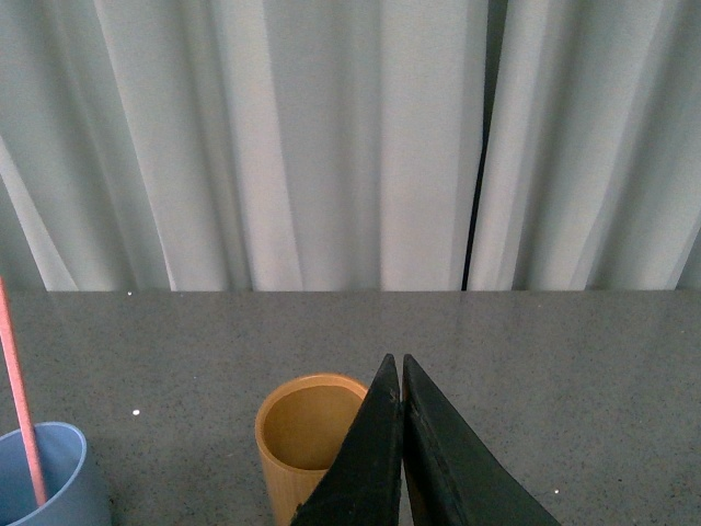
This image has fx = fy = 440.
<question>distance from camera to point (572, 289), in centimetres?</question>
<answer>about 64.5 centimetres</answer>
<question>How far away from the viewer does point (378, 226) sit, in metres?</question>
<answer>about 0.619 metres</answer>
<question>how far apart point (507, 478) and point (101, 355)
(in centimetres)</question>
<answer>about 57.9 centimetres</answer>
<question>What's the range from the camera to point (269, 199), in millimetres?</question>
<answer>about 571 millimetres</answer>
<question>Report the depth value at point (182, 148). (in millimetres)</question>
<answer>about 539 millimetres</answer>
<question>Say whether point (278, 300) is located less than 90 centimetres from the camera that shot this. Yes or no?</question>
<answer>yes</answer>
